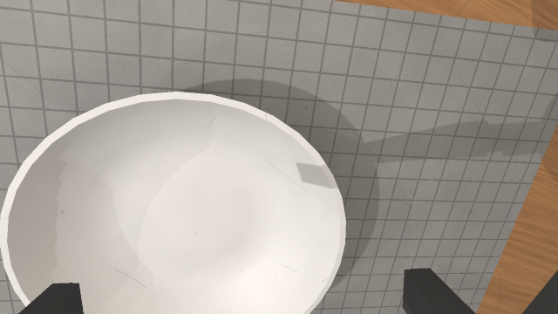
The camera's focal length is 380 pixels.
What is the distance between the camera and the bowl @ [175, 211]? Roughly is fine. Tell me briefly.

Roughly 21 cm.

Which lies at a shorter distance from the camera: the point at [536, 292] or the point at [551, 146]? Answer in a sentence.

The nearer one is the point at [551, 146].

How far into the scene is the point at [86, 45], counting from the camera? Roughly is fine. Tell me briefly.

Looks like 17 cm.

How far into the scene is the point at [533, 285], counting from the camera? Roughly is fine. Answer in a sentence.

The camera is 29 cm from the point at [533, 285].

Depth reading at the point at [146, 162]? Roughly is fine. Tell me briefly.

Somewhere near 20 cm.

Does the point at [174, 44] fall at a range of less than 30 cm from the camera?

yes

